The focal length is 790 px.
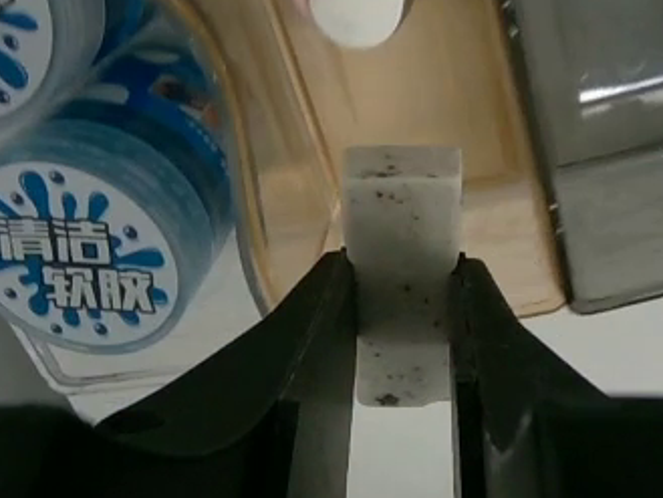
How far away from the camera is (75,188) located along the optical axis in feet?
0.652

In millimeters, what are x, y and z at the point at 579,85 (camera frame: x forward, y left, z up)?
(240, -79, 52)

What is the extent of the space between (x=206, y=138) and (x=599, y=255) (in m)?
0.117

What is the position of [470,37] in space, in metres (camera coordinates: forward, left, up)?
(0.237, -0.043, 0.066)

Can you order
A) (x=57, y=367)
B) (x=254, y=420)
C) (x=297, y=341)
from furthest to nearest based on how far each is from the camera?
(x=57, y=367) > (x=297, y=341) > (x=254, y=420)

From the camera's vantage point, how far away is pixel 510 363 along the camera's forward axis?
0.301 feet

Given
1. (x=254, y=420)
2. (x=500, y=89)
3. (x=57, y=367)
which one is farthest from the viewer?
(x=57, y=367)

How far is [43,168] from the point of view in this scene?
0.197 meters

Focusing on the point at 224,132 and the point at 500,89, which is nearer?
the point at 224,132

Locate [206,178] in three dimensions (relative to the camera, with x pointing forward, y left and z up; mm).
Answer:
(218, 33, 19)

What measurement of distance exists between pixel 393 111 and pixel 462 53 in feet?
0.098

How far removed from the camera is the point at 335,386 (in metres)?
0.129

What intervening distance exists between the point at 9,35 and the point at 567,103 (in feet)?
0.524

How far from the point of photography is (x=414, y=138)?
25.9cm

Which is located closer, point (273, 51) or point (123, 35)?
point (123, 35)

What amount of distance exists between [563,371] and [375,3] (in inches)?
5.64

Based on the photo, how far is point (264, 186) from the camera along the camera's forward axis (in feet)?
0.911

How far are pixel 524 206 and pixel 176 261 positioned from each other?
0.113 meters

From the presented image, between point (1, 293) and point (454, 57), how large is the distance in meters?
0.146

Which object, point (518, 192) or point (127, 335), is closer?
point (127, 335)

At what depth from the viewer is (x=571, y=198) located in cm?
24.7

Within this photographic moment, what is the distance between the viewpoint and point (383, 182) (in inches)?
5.35

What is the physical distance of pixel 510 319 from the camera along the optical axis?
0.108m
